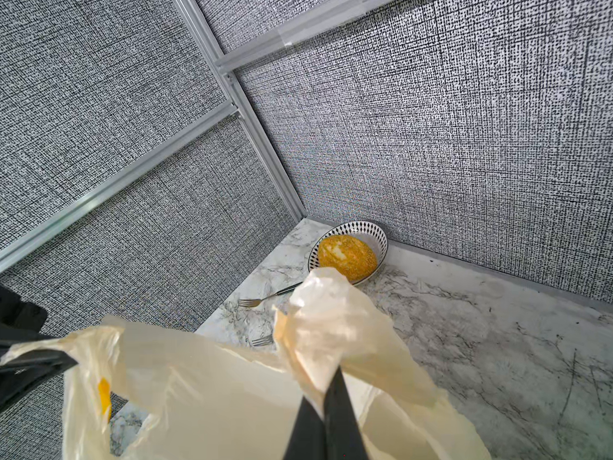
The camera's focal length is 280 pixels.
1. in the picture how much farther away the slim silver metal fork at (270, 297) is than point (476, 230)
The slim silver metal fork at (270, 297) is 10.7 inches farther back.
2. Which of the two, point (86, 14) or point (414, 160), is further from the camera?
The farther one is point (86, 14).
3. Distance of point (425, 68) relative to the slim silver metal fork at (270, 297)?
About 23.6 inches apart.
